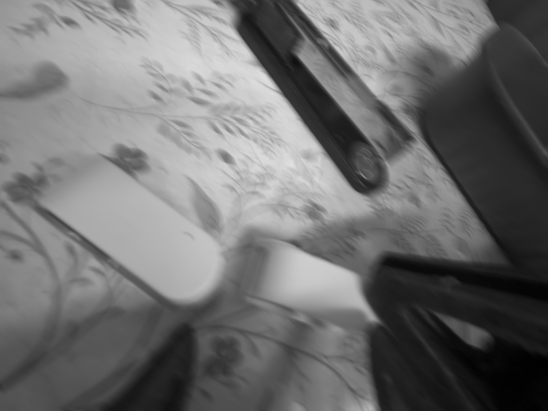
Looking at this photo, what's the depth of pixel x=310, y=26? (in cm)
15.0

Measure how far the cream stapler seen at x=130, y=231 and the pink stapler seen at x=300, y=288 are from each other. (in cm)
6.4

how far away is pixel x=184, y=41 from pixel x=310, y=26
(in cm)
8.1

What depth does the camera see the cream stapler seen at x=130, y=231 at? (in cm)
7.3

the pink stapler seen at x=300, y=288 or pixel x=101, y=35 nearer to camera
pink stapler seen at x=300, y=288

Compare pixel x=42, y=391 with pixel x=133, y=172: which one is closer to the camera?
pixel x=42, y=391

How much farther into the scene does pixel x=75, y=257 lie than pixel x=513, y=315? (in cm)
2.7

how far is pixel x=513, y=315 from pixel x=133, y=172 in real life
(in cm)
15.5

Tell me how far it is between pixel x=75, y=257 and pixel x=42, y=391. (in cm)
4.2

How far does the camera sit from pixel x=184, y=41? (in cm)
14.6

